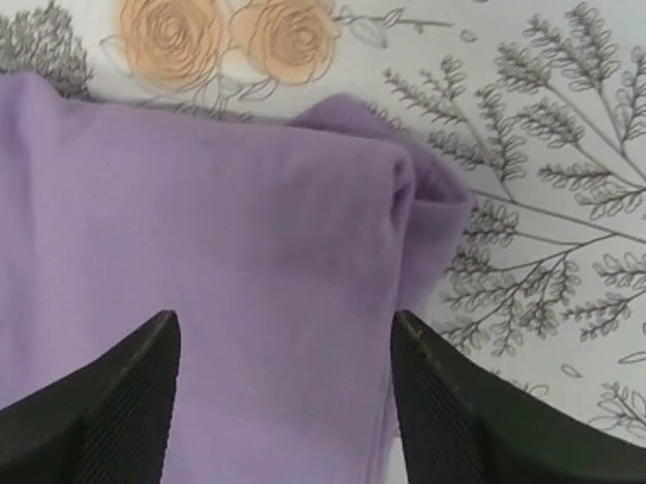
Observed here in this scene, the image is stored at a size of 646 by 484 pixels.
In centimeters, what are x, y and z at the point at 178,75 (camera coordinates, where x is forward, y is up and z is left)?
(21.1, 5.3, 4.6)

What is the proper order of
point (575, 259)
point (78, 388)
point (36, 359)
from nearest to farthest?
1. point (78, 388)
2. point (575, 259)
3. point (36, 359)

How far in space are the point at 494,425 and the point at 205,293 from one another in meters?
0.130

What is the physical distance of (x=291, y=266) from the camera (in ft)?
0.617

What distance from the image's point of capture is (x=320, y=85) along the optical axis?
196 millimetres

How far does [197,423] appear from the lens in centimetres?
21.8

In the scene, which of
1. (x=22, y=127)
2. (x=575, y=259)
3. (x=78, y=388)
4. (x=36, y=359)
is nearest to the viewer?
(x=78, y=388)

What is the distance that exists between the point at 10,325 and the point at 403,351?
0.161 metres

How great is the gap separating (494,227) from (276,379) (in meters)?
0.080

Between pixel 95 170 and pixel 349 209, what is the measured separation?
0.083 metres

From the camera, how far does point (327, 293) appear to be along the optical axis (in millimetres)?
188

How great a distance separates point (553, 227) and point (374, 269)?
51 mm

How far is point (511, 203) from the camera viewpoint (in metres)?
0.187

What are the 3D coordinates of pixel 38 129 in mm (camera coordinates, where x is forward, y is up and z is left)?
(206, 36, 90)

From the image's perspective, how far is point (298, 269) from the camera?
188mm

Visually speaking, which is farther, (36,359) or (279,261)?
(36,359)

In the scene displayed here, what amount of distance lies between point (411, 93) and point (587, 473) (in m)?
0.141

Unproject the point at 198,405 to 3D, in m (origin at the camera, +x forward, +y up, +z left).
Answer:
(0.215, -0.053, 0.041)

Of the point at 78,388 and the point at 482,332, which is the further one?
the point at 482,332

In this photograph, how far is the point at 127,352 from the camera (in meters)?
0.116

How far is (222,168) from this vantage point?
185mm

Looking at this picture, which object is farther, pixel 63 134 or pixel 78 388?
pixel 63 134

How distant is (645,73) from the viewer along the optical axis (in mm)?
168
